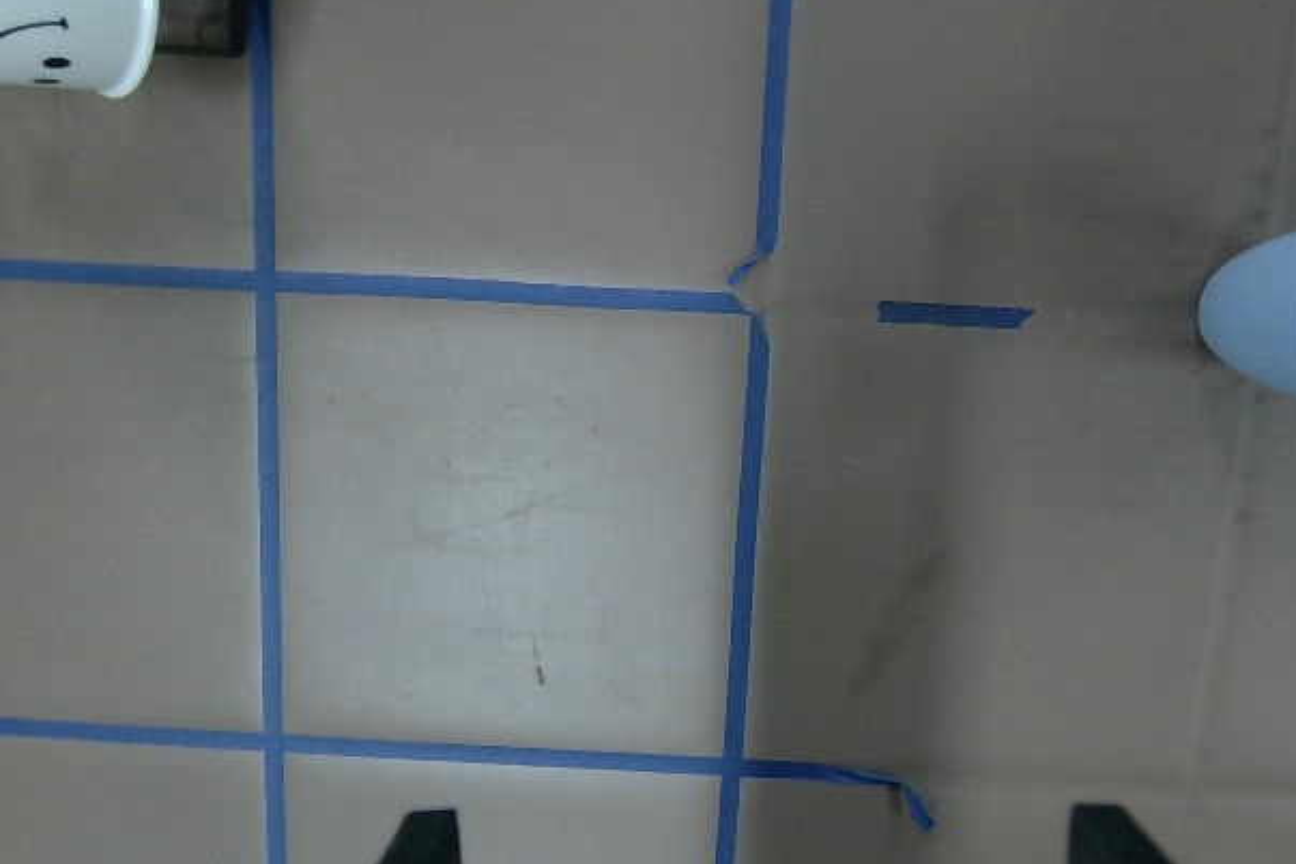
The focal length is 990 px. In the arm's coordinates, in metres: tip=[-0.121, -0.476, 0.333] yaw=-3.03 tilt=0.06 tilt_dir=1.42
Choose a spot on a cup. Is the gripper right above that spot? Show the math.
Cup: at (1286, 314)
Where the gripper would land: (730, 461)
Gap right in the image: about 0.215 m
Gap up in the image: about 0.071 m
Image right, in the arm's axes = (cos(yaw), sin(yaw)) = (cos(-3.03), sin(-3.03)) = (-0.994, -0.111)
Image up, in the arm's axes = (-sin(yaw), cos(yaw)) = (0.111, -0.994)
Move = gap right * image right + gap up * image up = 0.215 * (-0.994, -0.111) + 0.071 * (0.111, -0.994) = (-0.206, -0.094) m
New position = tip + move = (-0.121, -0.476) + (-0.206, -0.094) = (-0.327, -0.570) m
Length of the move = sqrt((-0.206)^2 + (-0.094)^2) = 0.226 m
Lined up (within 0.02 m)? 0.226 >= 0.02, so no
